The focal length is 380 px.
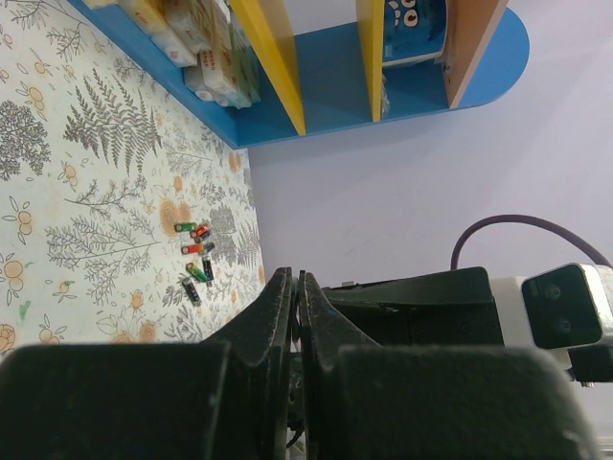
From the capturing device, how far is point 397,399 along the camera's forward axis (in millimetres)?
31

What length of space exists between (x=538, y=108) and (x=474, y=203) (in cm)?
22.6

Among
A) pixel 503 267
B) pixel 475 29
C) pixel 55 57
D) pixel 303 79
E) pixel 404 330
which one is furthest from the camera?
pixel 503 267

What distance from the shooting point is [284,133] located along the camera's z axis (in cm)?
69.0

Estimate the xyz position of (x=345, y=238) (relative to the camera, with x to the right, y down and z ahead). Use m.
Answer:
(0.102, 0.010, 0.834)

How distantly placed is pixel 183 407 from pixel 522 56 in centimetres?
78.0

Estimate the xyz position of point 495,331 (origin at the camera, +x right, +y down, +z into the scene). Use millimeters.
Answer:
(109, 54, 206)

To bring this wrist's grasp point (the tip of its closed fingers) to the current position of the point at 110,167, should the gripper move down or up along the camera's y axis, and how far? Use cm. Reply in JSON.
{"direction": "up", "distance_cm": 8.0}

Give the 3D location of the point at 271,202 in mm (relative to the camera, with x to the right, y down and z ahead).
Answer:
(-63, -70, 861)

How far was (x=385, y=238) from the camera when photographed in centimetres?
81.8

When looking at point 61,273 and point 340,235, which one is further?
point 340,235

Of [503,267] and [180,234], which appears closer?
[180,234]

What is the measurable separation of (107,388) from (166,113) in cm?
49.6

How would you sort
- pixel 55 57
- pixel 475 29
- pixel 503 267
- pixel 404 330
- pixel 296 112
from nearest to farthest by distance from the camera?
pixel 404 330, pixel 55 57, pixel 475 29, pixel 296 112, pixel 503 267

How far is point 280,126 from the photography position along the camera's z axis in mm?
693

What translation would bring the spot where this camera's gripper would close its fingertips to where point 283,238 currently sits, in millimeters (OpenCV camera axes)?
(-33, -7, 709)

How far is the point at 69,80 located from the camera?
31.3cm

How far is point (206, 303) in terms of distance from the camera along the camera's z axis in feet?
1.69

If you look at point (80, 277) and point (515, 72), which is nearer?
point (80, 277)

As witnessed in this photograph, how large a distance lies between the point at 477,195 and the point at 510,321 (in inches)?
24.82

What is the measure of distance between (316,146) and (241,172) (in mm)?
192

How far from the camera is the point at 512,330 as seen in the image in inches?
8.44

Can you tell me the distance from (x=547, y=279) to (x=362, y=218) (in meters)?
0.62

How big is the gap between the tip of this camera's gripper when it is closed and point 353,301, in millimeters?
57

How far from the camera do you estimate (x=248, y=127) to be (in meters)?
0.71

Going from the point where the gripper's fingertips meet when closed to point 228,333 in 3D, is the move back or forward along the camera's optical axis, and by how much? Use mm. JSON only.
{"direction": "back", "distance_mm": 65}

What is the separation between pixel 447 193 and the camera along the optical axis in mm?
791
